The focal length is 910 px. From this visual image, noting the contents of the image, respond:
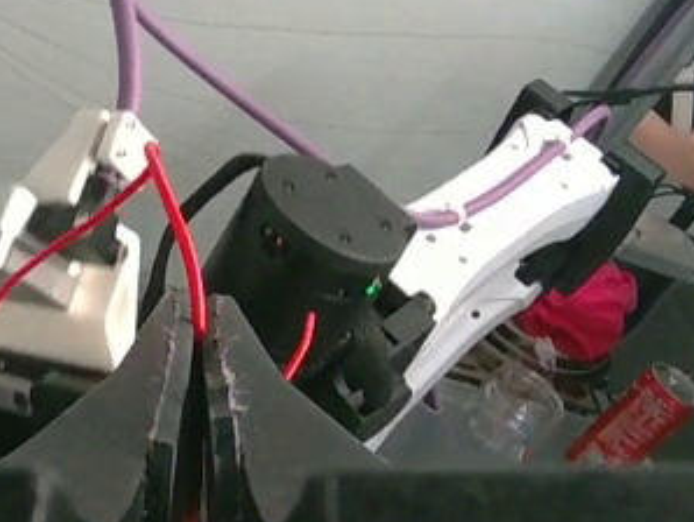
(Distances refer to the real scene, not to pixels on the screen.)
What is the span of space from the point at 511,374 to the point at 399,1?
415 millimetres

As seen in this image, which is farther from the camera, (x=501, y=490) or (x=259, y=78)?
(x=259, y=78)

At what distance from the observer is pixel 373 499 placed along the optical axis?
35 millimetres

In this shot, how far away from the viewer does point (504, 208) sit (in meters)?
0.475

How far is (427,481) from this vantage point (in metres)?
0.036

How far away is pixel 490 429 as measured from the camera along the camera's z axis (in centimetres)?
96.6

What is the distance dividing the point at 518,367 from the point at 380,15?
16.07 inches

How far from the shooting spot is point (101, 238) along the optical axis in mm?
262

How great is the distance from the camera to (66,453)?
8.2 centimetres

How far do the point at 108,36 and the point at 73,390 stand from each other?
518 mm

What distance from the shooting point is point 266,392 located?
0.334 ft

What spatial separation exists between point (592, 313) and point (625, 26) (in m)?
0.315

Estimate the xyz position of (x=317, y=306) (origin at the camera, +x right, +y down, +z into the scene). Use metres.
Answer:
(-0.010, 0.014, 0.300)

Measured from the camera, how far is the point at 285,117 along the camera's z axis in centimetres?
79.4

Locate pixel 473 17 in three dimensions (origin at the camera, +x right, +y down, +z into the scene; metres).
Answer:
(0.103, -0.201, 0.764)

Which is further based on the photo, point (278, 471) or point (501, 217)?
point (501, 217)

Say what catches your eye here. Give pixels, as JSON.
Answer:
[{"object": "red wire", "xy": [189, 255]}]

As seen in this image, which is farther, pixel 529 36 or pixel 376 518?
pixel 529 36
